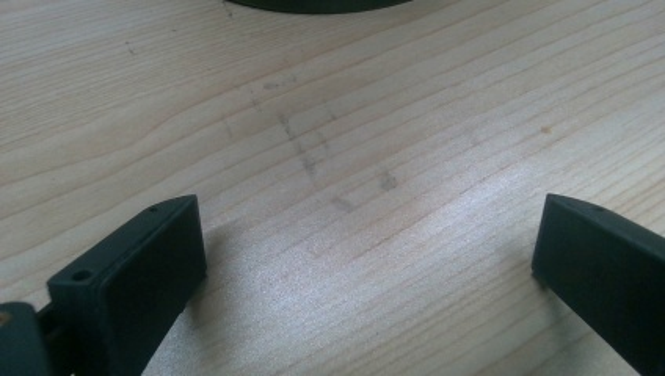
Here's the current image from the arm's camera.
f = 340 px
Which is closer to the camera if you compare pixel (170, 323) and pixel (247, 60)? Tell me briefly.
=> Pixel (170, 323), it seems.
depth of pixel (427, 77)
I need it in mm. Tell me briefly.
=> Approximately 118 mm.
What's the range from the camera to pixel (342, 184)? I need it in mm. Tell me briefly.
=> Around 102 mm.
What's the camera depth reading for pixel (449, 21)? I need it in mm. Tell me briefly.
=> Close to 128 mm.
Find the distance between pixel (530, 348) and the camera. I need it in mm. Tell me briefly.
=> The depth is 87 mm.
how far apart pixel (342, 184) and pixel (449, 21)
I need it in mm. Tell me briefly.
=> 79 mm
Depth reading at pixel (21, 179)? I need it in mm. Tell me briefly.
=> About 100 mm.
